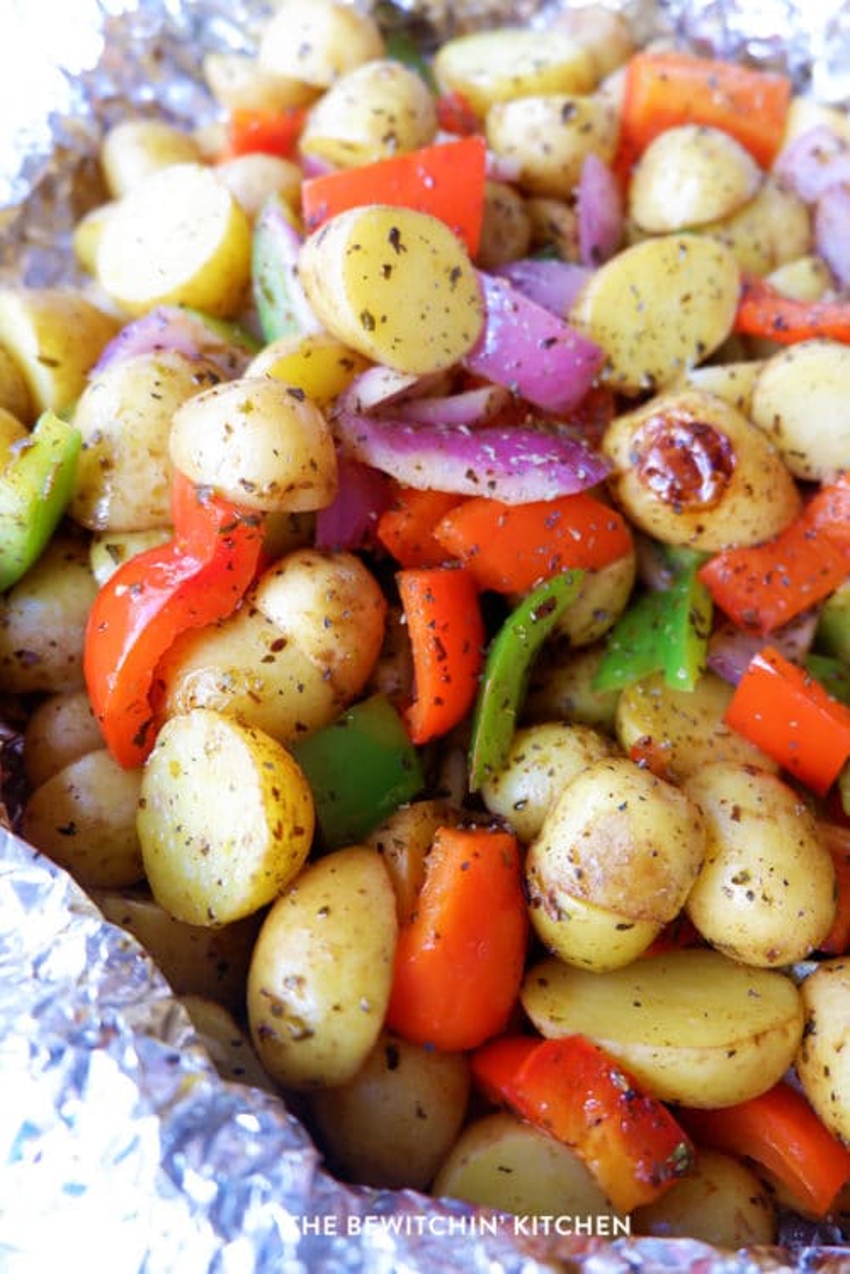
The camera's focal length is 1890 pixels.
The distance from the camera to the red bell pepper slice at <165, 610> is 32 centimetres.
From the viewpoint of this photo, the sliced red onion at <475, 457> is 34 centimetres away.
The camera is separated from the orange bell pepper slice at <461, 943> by 31 centimetres.
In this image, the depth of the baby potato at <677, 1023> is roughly 31 centimetres.
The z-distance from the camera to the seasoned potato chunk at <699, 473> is 34 centimetres.
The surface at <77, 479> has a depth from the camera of 34 centimetres.
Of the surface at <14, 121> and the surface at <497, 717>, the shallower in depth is the surface at <497, 717>.
